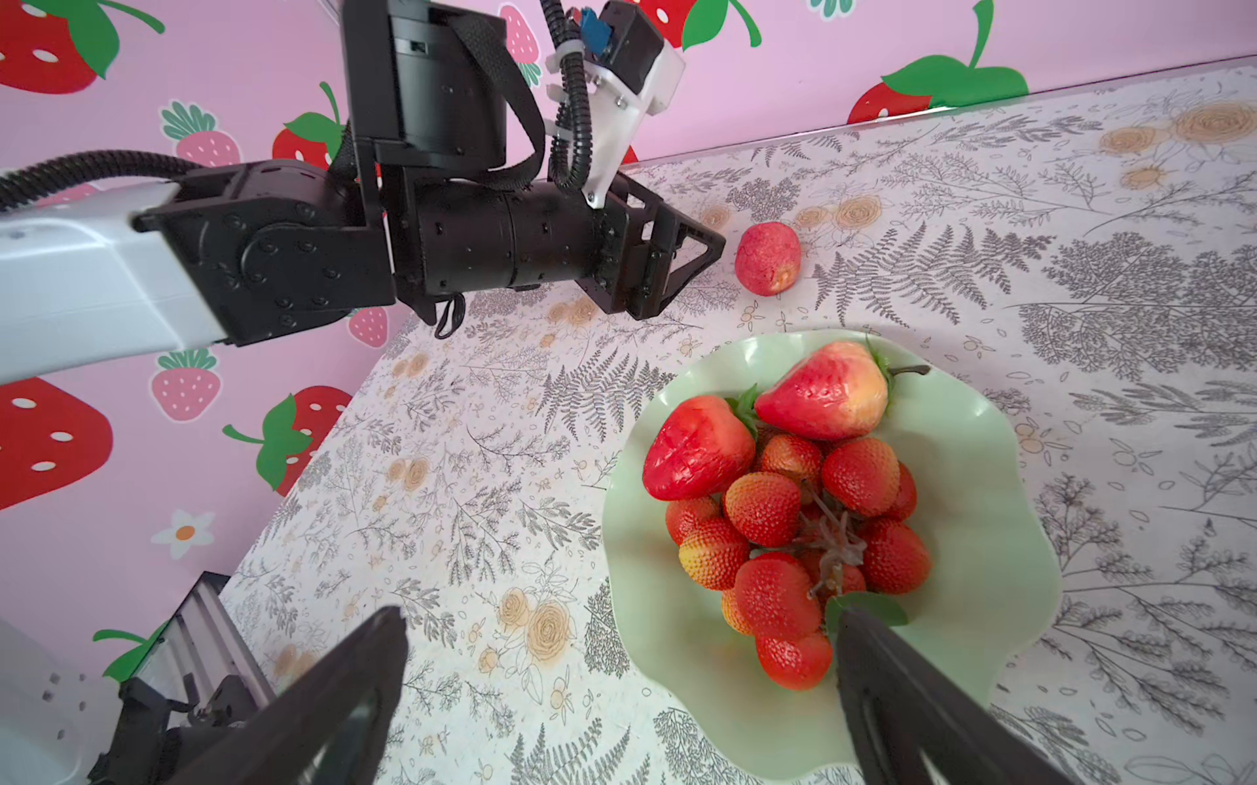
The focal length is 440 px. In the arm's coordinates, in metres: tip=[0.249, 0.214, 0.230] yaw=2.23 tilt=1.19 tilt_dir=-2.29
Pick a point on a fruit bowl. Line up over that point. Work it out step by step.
Fruit bowl: at (984, 606)
Spot straight below the gripper: (778, 701)
Gap right in the picture: about 0.100 m
Gap up in the picture: about 0.028 m
Picture right, in the arm's axes = (cos(yaw), sin(yaw)) = (cos(2.23), sin(2.23)) = (-0.612, 0.790)
Picture up, in the arm's axes = (-sin(yaw), cos(yaw)) = (-0.790, -0.612)
Move = gap right * picture right + gap up * picture up = 0.100 * (-0.612, 0.790) + 0.028 * (-0.790, -0.612) = (-0.083, 0.062) m
Goal = tip + move = (0.249, 0.214) + (-0.083, 0.062) = (0.166, 0.276) m
Distance to move = sqrt((-0.083)^2 + 0.062^2) = 0.104 m
Lined up already (within 0.02 m)? 0.104 >= 0.02, so no
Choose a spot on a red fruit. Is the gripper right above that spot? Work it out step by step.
Red fruit: at (700, 456)
Spot straight below the gripper: (778, 701)
Gap right in the picture: about -0.013 m
Gap up in the picture: about 0.116 m
Picture right, in the arm's axes = (cos(yaw), sin(yaw)) = (cos(2.23), sin(2.23)) = (-0.612, 0.790)
Picture up, in the arm's axes = (-sin(yaw), cos(yaw)) = (-0.790, -0.612)
Move = gap right * picture right + gap up * picture up = -0.013 * (-0.612, 0.790) + 0.116 * (-0.790, -0.612) = (-0.084, -0.081) m
Goal = tip + move = (0.249, 0.214) + (-0.084, -0.081) = (0.165, 0.133) m
Distance to move = sqrt((-0.084)^2 + (-0.081)^2) = 0.117 m
Lined up (within 0.02 m)? 0.117 >= 0.02, so no
